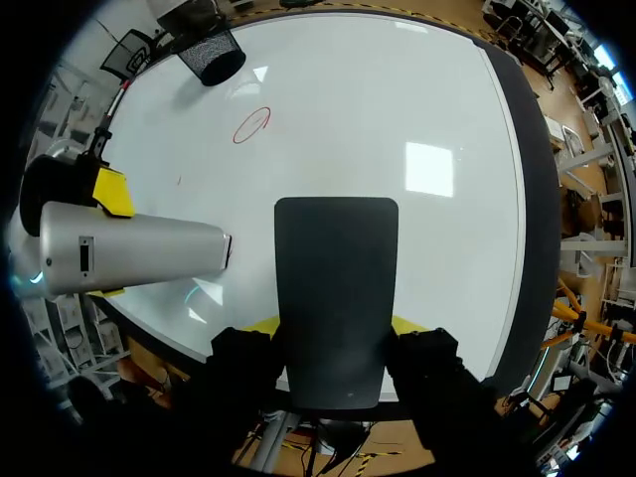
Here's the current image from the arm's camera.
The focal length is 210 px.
- I'm wondering whether the dark grey eraser is less wide than 33 mm. (yes/no)
- No
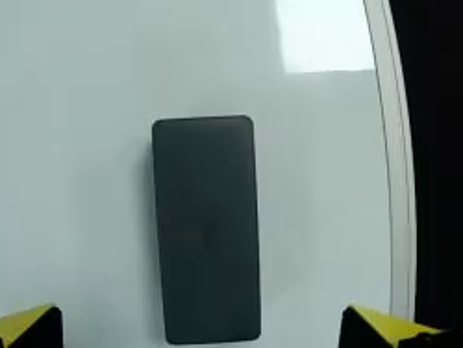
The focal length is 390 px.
- I'm wondering whether the eraser is less wide than 32 mm. (yes/no)
- No
